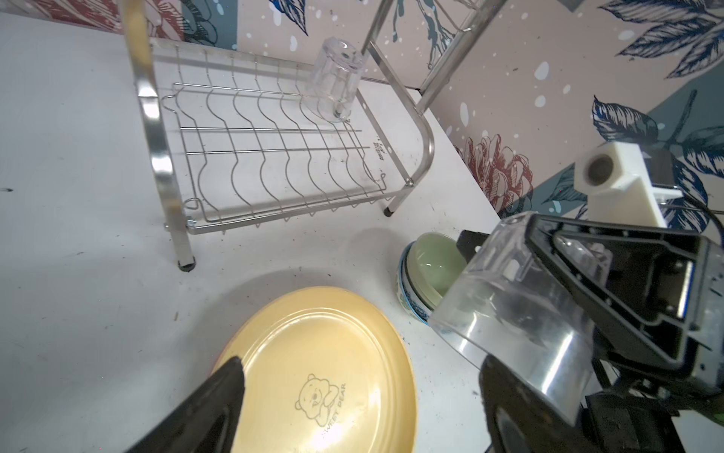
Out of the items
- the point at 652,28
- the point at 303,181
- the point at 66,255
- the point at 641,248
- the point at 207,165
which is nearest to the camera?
the point at 641,248

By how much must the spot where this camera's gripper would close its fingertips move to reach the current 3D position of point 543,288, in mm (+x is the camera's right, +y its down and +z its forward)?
(104, -15, 50)

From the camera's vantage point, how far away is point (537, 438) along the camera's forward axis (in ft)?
0.214

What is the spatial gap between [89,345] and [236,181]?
0.699ft

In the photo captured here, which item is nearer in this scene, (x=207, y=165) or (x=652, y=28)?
(x=207, y=165)

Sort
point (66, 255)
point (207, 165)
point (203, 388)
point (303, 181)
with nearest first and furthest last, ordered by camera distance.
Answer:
point (203, 388), point (66, 255), point (207, 165), point (303, 181)

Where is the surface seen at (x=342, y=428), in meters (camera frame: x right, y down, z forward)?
(-0.018, 0.189, 0.249)

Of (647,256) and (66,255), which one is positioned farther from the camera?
(66,255)

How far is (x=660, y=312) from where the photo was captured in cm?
12.2

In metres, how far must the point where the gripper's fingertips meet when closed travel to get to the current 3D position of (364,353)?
0.206

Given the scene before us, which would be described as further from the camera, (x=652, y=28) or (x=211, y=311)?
(x=652, y=28)

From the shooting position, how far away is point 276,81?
1.641 feet

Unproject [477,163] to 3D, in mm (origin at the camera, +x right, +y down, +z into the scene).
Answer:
(344, -157, 746)

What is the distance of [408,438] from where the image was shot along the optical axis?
250 millimetres

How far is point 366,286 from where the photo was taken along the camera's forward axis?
374 millimetres

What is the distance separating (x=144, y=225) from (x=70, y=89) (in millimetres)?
200

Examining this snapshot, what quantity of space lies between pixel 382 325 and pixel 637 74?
24.99 inches

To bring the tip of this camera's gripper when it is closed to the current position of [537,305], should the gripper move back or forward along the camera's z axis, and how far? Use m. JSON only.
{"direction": "forward", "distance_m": 0.050}

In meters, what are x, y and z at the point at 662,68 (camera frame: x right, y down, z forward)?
(0.529, -0.249, 0.445)

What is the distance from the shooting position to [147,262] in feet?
0.876

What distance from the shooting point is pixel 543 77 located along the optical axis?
1.920 ft

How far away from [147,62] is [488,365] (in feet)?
0.861

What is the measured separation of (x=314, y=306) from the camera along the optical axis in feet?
0.876

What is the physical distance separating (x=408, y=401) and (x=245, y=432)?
15.6cm

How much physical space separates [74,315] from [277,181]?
0.806 ft

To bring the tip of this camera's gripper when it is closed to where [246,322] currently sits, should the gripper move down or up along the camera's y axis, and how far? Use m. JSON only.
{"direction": "down", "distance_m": 0.035}

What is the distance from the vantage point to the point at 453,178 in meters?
0.635
